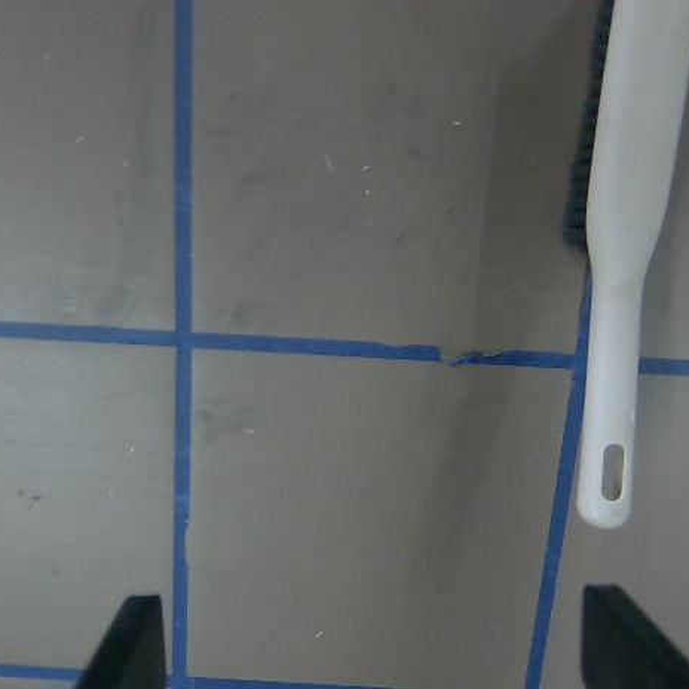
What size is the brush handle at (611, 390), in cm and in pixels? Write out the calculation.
True size ≈ 11.9 cm
Edge pixels: (602, 526), (619, 283)
Size in the image = √((619 − 602)² + (526 − 283)²) = 244 px
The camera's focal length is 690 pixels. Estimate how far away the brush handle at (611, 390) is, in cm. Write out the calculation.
Distance = focal length × true size ÷ size in the image = 690 × 11.9 ÷ 244 = 33.7 cm
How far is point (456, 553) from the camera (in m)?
0.441
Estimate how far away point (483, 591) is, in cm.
44.8
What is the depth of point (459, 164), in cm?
38.4
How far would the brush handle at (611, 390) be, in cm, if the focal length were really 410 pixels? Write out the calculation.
Distance = focal length × true size ÷ size in the image = 410 × 11.9 ÷ 244 = 20.0 cm
